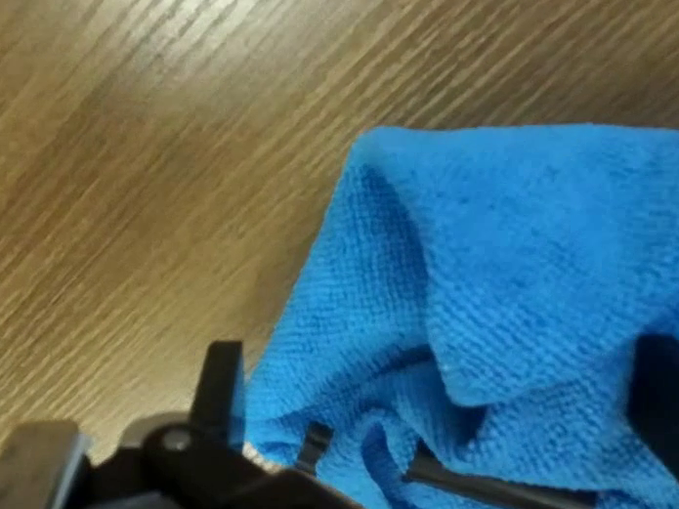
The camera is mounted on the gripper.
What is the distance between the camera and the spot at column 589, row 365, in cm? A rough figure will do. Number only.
14
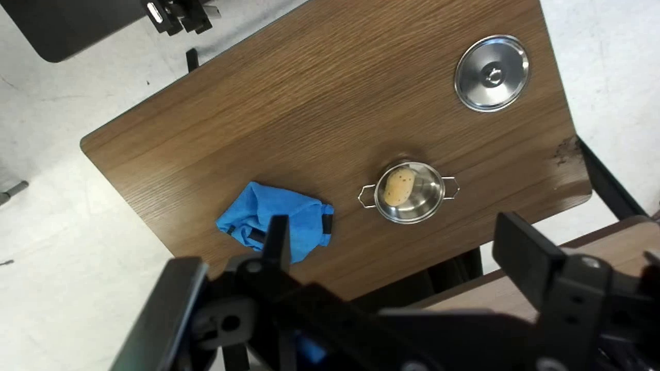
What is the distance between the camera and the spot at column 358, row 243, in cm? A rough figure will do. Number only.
60
